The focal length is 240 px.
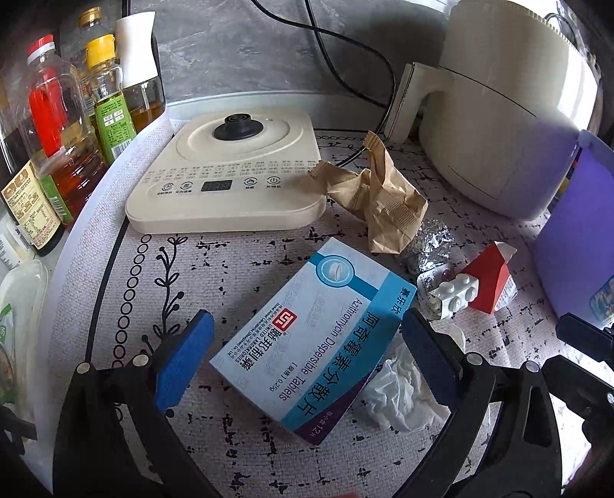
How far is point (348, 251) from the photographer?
14.3cm

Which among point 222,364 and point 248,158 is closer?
point 222,364

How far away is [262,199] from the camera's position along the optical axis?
161 mm

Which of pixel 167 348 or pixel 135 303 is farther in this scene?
pixel 135 303

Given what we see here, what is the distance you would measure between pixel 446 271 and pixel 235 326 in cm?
14.9

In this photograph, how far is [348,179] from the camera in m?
0.15

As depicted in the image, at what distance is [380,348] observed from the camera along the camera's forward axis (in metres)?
0.10

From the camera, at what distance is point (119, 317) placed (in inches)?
4.79

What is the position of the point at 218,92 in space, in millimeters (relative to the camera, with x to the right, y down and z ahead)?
(-129, -226, 276)

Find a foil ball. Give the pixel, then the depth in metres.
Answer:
(430, 245), 0.136 metres

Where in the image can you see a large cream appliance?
(510, 115)

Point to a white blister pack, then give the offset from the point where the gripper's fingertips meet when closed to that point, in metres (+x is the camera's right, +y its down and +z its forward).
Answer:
(453, 295), offset (0.091, -0.004, -0.007)

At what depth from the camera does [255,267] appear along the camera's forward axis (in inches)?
6.26

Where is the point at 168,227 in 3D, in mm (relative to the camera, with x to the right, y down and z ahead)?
(-101, -14, 153)

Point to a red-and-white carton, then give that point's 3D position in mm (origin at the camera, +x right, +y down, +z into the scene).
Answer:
(491, 280), at (129, 24, 125)

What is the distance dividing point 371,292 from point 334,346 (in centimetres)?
3.8

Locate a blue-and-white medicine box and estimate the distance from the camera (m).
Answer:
(307,341), 0.105 m

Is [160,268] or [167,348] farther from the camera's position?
[160,268]

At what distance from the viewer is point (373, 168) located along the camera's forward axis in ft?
0.40

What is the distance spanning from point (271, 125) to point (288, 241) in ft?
0.52

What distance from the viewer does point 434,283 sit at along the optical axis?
0.472ft

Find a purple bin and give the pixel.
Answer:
(576, 238)

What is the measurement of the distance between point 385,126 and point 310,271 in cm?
23.5
